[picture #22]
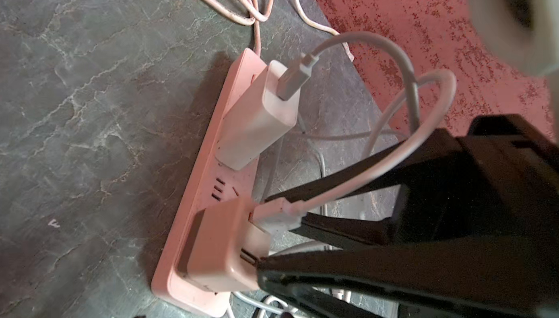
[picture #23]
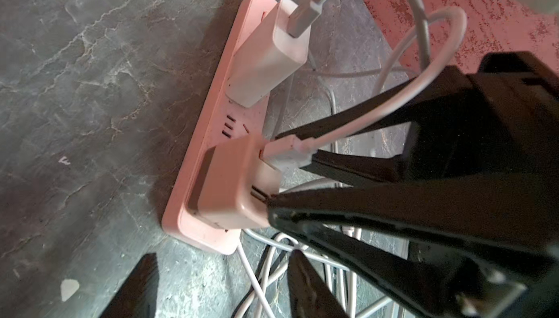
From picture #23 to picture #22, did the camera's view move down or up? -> Up.
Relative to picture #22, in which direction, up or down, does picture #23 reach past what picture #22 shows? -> Down.
